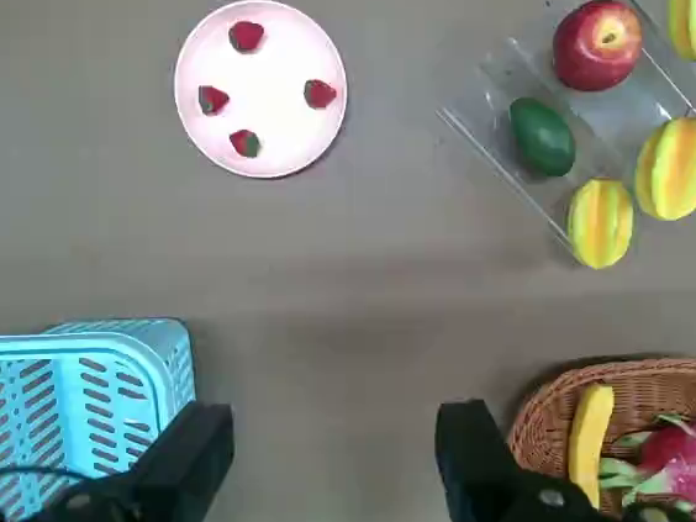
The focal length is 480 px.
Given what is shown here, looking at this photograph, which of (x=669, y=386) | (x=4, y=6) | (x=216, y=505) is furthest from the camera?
(x=216, y=505)

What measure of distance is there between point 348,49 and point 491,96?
0.184 metres

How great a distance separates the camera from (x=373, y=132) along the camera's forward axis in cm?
58.7

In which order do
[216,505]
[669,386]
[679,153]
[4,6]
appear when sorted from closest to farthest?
[679,153]
[4,6]
[669,386]
[216,505]

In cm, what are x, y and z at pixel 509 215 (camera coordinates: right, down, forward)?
(20.8, -5.9, 60.6)

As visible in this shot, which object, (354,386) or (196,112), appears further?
(354,386)

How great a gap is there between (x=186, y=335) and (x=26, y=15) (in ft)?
1.367

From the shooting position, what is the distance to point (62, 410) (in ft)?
2.094

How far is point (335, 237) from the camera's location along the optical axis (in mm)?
611

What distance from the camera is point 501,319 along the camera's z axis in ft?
2.071

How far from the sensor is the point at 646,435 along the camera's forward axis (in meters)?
0.629

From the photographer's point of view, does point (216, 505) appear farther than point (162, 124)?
Yes

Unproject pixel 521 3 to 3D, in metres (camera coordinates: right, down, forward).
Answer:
(0.208, -0.310, 0.560)

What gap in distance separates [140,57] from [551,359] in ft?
2.132

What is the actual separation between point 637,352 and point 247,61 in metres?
0.638

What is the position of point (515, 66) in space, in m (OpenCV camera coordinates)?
(0.205, -0.239, 0.573)

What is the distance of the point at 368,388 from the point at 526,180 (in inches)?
13.53

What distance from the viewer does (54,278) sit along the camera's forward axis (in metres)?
0.620

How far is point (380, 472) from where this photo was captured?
673 mm

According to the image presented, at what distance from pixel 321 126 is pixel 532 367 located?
425 mm

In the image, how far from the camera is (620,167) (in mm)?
595

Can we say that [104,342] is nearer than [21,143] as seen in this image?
Yes

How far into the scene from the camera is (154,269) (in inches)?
24.33
